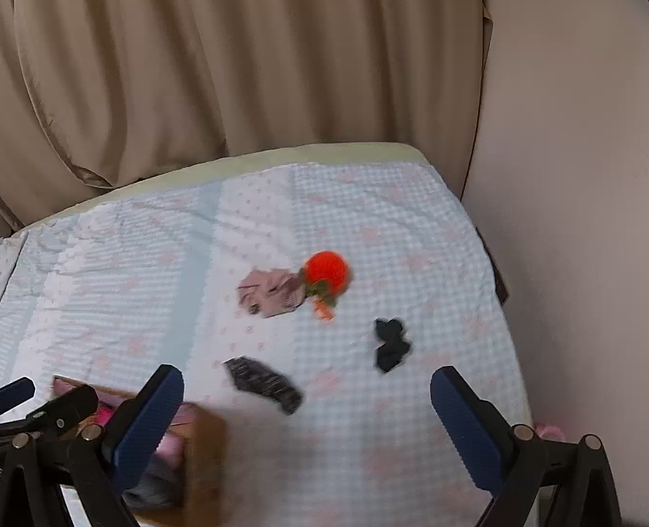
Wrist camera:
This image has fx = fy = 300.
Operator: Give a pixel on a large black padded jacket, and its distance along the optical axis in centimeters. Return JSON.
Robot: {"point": null, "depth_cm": null}
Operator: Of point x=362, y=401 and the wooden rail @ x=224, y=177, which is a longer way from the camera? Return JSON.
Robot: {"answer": null}
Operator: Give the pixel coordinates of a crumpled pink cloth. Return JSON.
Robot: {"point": [268, 293]}
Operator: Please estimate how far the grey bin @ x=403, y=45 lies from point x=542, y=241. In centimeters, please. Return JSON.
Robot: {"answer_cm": null}
